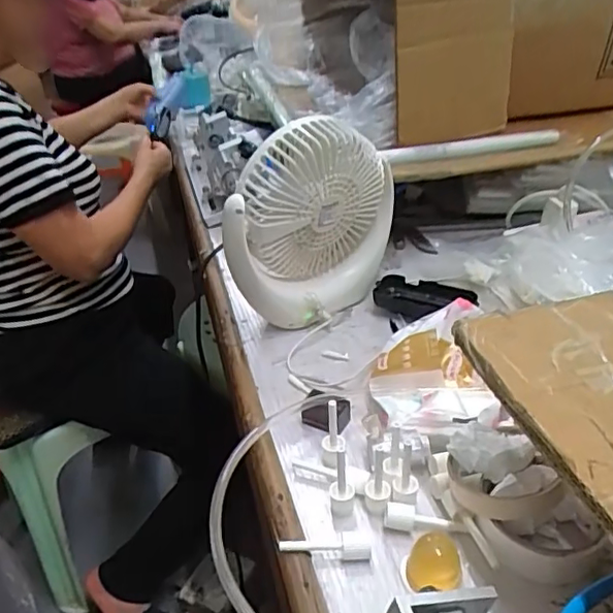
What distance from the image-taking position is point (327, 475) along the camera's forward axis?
0.479 metres

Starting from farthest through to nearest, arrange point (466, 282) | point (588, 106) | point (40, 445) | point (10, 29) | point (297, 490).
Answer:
point (40, 445)
point (588, 106)
point (10, 29)
point (466, 282)
point (297, 490)

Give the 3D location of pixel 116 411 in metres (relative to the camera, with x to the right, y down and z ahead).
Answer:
(-0.306, 0.169, 0.956)

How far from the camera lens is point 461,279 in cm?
70.4

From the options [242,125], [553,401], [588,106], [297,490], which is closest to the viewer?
[553,401]

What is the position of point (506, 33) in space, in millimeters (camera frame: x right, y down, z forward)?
(265, -362, 787)

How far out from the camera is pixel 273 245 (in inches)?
23.92

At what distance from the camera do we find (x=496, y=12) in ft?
2.444

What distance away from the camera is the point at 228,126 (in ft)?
3.419

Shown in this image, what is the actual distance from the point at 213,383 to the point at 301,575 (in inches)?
25.92

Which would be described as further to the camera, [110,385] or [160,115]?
[160,115]

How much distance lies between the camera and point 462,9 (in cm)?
69.7

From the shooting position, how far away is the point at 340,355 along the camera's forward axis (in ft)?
2.037

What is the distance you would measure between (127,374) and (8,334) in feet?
0.598

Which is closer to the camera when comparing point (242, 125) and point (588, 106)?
point (588, 106)

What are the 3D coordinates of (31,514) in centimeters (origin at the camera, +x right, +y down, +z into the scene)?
(-48.9, 36.9, 105.5)

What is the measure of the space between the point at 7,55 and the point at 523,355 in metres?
0.806

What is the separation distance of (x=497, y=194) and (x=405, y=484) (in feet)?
1.811

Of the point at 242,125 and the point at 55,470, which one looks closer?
the point at 55,470

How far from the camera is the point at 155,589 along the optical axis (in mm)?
1125

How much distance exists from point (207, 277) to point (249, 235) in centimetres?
18.5

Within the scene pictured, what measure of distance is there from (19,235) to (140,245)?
5.698ft

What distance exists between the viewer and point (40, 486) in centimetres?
102.2
